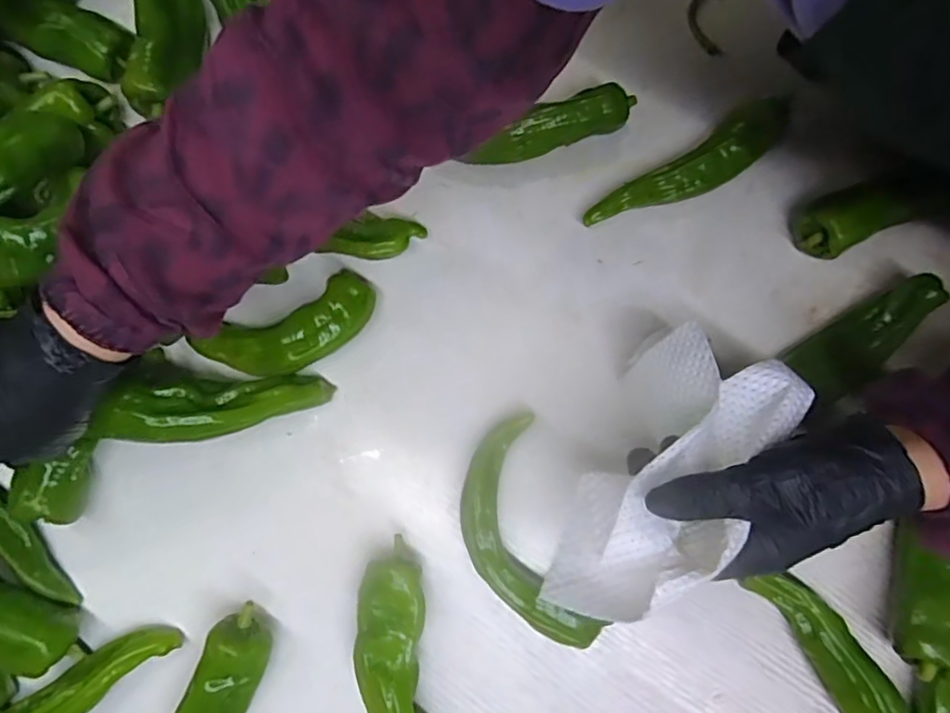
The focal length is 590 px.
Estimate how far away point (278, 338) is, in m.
0.376
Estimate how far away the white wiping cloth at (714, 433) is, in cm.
31.8
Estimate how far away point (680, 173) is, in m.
0.408
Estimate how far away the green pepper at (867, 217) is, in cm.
41.5
